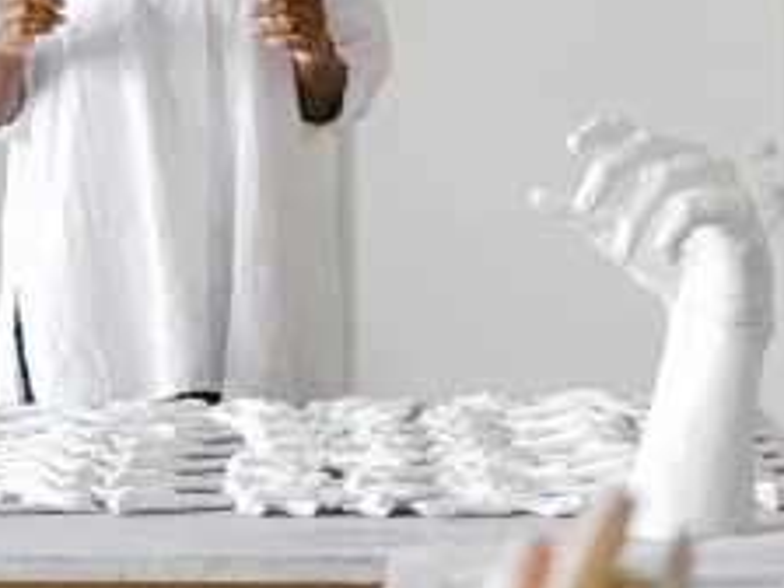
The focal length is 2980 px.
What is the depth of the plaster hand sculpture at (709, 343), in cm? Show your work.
Edges: (620, 121), (746, 532)
Real size ≈ 33.6 cm
Apparent size = √((746 − 620)² + (532 − 121)²) = 430 px
Distance = focal length × real size ÷ apparent size = 2980 × 33.6 ÷ 430 = 232.9 cm
